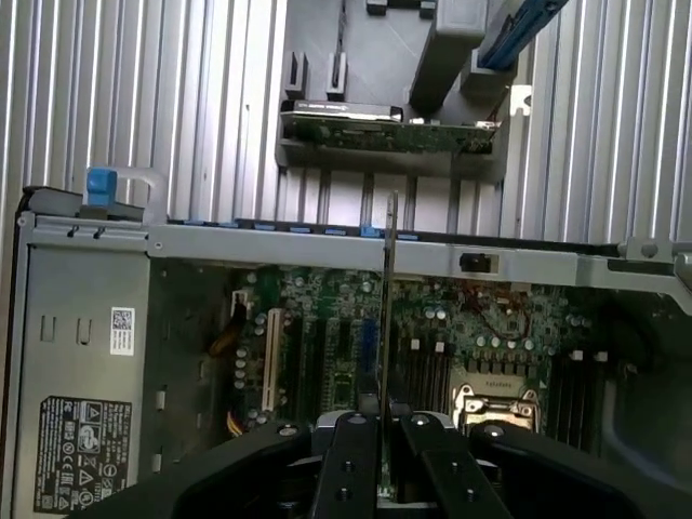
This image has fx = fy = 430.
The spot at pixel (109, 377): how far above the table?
161mm.
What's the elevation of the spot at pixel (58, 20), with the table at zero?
0mm.
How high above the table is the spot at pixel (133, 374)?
160mm.
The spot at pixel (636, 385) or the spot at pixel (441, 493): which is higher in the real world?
The spot at pixel (441, 493).
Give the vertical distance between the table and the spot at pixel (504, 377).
19mm.
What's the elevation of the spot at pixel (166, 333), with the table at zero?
133mm.
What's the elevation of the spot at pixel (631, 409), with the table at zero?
51mm.
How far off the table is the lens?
387mm.
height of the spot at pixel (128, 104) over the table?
0mm.
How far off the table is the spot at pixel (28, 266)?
162mm.
